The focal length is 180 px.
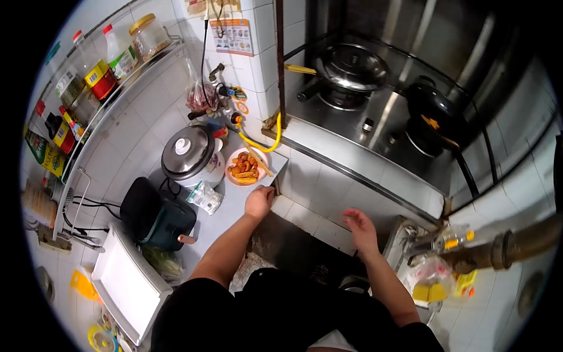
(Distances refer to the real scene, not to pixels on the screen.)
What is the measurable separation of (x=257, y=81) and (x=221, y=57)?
174 millimetres

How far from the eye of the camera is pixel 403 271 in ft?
1.957

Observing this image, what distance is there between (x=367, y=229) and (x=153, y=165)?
2.748 feet

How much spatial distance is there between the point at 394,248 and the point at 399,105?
0.647 m

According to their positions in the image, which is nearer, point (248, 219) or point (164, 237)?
point (248, 219)

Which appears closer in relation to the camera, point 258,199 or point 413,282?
point 258,199

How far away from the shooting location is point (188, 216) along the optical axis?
0.689 meters

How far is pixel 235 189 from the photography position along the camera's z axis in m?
0.780

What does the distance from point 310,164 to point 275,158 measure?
0.169 metres

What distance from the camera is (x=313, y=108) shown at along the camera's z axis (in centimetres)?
84.9

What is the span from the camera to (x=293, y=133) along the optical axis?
744 mm

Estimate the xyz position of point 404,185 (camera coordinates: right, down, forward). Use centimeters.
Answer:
(45.2, 4.0, 64.2)

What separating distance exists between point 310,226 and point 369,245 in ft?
3.264

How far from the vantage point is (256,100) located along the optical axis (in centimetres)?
62.7

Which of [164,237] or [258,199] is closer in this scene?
[258,199]

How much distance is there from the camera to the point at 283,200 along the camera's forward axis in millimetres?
1428

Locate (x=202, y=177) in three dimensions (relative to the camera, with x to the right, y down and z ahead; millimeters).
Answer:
(-364, 6, 655)

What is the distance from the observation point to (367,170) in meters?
0.680

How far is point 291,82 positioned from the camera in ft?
2.221

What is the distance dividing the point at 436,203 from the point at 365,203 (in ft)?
1.208

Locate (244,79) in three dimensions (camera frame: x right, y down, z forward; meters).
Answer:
(-0.174, -0.339, 0.554)
